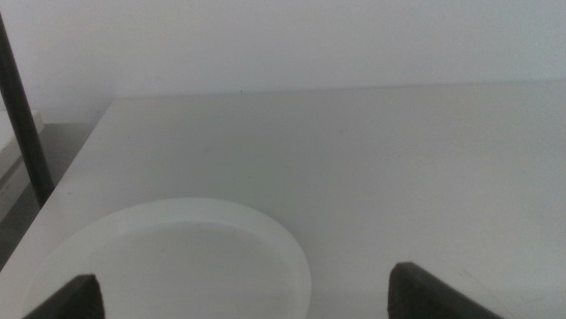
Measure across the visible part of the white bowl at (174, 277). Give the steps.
Real size: about 19.2 cm
Edges: (34, 283), (310, 283)
Apparent size = 310 - 34 = 276 px
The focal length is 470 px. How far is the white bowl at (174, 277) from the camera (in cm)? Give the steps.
Distance from the camera = focal length * real size / apparent size = 470 * 19.2 / 276 = 32.7 cm
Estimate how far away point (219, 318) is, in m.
0.303
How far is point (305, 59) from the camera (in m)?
0.600
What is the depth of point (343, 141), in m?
0.504
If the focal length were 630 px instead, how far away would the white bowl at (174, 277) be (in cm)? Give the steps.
Distance from the camera = focal length * real size / apparent size = 630 * 19.2 / 276 = 43.8 cm
